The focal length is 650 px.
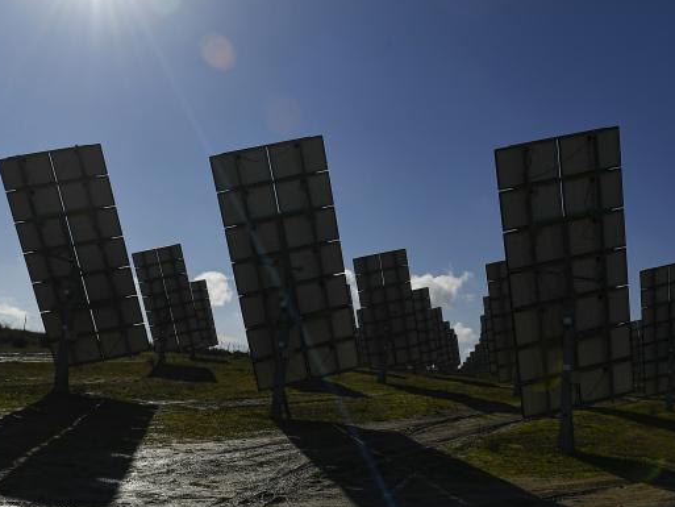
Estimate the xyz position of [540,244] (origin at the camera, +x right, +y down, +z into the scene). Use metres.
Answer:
(6.47, -0.29, 20.07)

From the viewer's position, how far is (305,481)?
15453 millimetres

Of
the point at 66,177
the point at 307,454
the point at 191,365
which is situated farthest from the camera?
the point at 191,365

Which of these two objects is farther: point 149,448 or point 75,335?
point 75,335

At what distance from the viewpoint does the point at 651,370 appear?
40.1 m

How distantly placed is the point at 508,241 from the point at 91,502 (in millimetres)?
13186

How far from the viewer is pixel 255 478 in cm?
1571

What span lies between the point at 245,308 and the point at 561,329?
38.3ft

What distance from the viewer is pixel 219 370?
46263 mm

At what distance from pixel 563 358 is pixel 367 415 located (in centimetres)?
951

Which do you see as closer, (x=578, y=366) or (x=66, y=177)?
(x=578, y=366)

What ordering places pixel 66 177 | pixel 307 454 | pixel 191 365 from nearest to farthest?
pixel 307 454 < pixel 66 177 < pixel 191 365

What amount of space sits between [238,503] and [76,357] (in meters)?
17.9

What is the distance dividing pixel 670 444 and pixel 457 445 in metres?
9.45

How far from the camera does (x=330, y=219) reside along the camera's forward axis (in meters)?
25.2

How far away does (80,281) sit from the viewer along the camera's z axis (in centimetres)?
2907

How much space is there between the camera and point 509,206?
1988 centimetres

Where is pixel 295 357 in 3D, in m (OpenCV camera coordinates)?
(-1.52, 3.96, 25.33)

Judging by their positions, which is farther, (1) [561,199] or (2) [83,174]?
(2) [83,174]

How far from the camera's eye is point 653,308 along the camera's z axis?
40151 millimetres

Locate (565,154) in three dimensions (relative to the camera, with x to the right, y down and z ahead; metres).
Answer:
(7.24, -3.12, 19.80)

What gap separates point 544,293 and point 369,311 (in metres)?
30.2

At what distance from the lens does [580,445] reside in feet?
70.8
